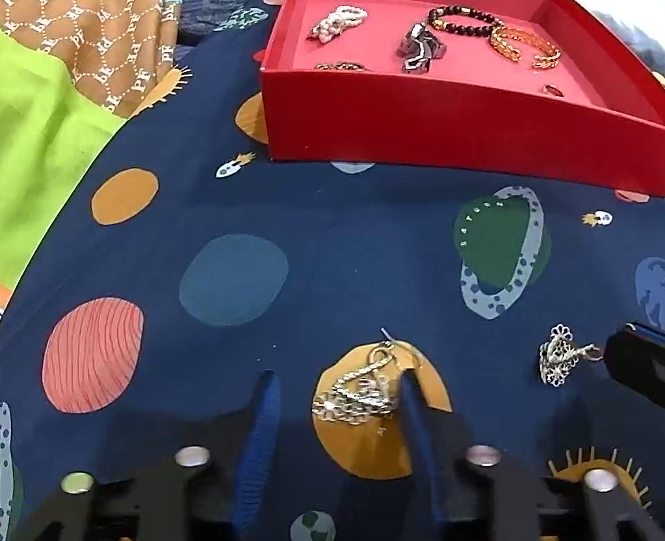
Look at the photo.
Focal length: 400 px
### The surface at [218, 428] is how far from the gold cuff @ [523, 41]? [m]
About 0.352 m

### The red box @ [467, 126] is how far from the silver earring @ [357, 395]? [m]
About 0.118 m

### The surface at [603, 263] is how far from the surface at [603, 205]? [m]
About 0.040 m

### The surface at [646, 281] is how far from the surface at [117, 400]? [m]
About 0.232 m

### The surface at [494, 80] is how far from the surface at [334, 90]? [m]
About 0.148 m

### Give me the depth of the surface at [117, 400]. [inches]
About 4.7 in

